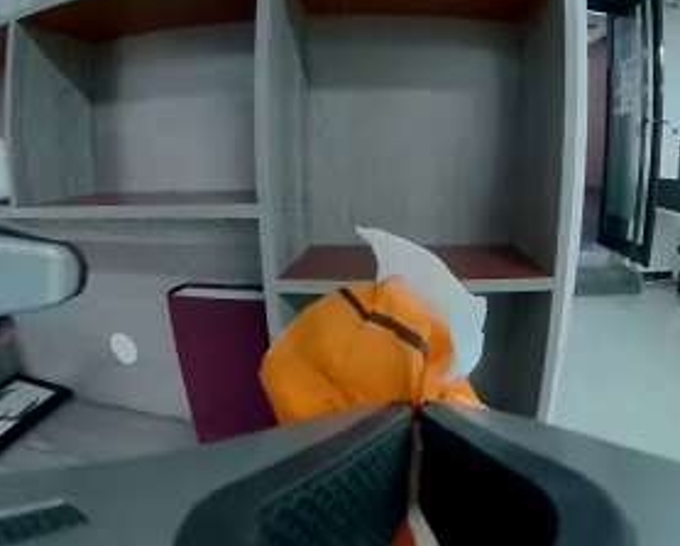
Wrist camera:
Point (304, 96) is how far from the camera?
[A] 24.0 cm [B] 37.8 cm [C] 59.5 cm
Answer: [B] 37.8 cm
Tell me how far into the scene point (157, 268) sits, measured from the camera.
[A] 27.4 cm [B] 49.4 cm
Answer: [B] 49.4 cm
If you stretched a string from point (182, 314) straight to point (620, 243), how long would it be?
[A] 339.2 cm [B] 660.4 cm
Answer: [A] 339.2 cm
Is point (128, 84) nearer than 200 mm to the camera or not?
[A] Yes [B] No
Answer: [B] No
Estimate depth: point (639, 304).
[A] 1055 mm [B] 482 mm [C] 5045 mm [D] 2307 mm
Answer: [D] 2307 mm
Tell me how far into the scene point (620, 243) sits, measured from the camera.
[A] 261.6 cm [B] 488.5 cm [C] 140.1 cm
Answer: [A] 261.6 cm
